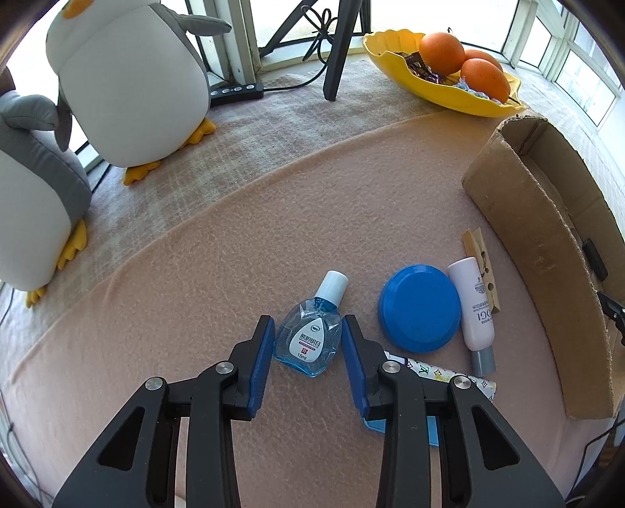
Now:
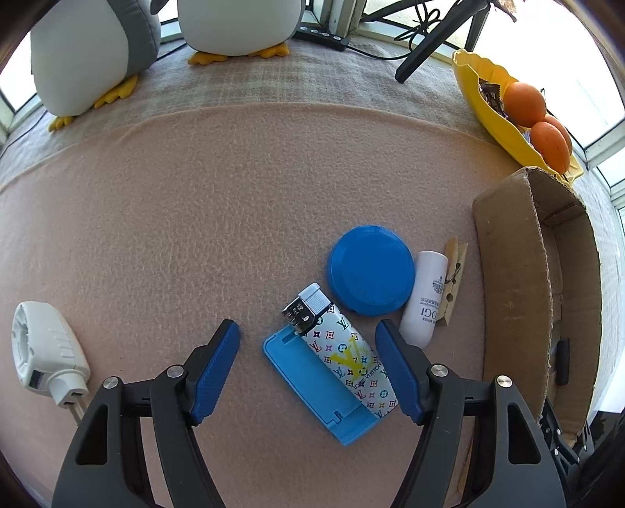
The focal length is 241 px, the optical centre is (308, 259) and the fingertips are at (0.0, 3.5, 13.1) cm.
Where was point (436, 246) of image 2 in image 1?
[455, 247]
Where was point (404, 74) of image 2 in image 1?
[332, 90]
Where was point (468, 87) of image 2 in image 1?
[397, 72]
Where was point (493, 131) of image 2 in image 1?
[437, 100]
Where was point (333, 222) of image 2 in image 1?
[364, 285]
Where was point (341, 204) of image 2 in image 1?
[361, 263]
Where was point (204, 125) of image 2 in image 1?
[182, 248]
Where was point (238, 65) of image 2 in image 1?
[174, 164]
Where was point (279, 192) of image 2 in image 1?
[299, 284]
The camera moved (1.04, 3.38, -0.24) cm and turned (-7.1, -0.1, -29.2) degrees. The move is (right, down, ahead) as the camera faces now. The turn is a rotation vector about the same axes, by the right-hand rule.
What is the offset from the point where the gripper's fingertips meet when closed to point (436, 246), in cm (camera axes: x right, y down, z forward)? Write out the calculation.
Same point in image 1: (455, 247)
Lens distortion: too large to triangulate
Estimated depth ~ 14.3 cm
Right of the camera ~ 8.5 cm
Down from the camera ~ -0.9 cm
From the fingertips = (right, down, depth) - fingertips = (8.5, -0.9, 14.3) - (0.0, 3.5, 13.1) = (8.5, -4.4, 1.2) cm
Would closing now pinch that exact spot? no
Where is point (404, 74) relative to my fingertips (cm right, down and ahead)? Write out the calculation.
Same point in image 1: (332, 90)
Lens distortion: too large to triangulate
Estimated depth ~ 17.8 cm
Right of the camera ~ 9.9 cm
Down from the camera ~ -19.1 cm
From the fingertips = (right, down, depth) - fingertips = (9.9, -19.1, 17.8) - (0.0, 3.5, 13.1) = (9.9, -22.6, 4.7) cm
Would closing now pinch that exact spot? no
